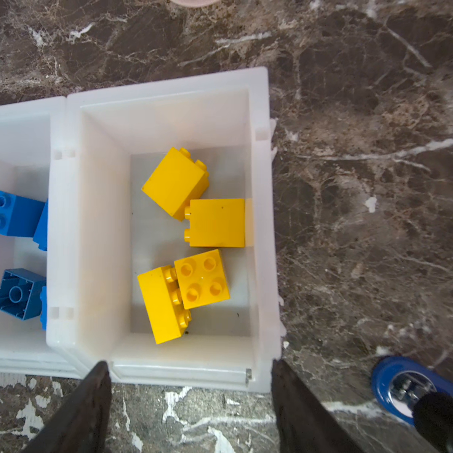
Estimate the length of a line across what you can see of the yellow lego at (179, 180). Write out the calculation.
Actual span ≈ 3.8 cm
Edge pixels: (160, 206), (193, 162)
Span in pixels = √((193 − 160)² + (206 − 162)²) = 55 px
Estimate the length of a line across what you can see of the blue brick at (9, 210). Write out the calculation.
Actual span ≈ 3.1 cm
Edge pixels: (3, 234), (14, 195)
Span in pixels = √((14 − 3)² + (234 − 195)²) = 41 px
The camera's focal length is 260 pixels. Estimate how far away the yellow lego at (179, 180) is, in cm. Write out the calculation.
Distance from the camera = focal length × actual span ÷ span in pixels = 260 × 3.8 ÷ 55 = 18.0 cm
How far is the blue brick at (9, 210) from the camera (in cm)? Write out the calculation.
Distance from the camera = focal length × actual span ÷ span in pixels = 260 × 3.1 ÷ 41 = 19.7 cm
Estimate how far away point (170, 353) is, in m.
0.179
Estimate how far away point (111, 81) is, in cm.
24.3
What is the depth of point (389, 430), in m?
0.181
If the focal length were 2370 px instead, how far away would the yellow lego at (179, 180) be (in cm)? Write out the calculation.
Distance from the camera = focal length × actual span ÷ span in pixels = 2370 × 3.8 ÷ 55 = 163.7 cm
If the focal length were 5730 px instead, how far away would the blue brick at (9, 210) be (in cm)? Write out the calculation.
Distance from the camera = focal length × actual span ÷ span in pixels = 5730 × 3.1 ÷ 41 = 433.2 cm
